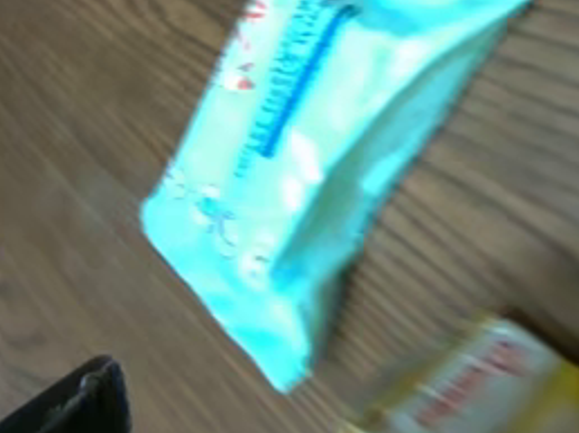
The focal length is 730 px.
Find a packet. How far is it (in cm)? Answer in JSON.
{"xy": [375, 12], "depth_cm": 19.1}
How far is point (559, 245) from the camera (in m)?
0.181
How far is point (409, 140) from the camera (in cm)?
20.3
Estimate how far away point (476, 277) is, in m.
0.194
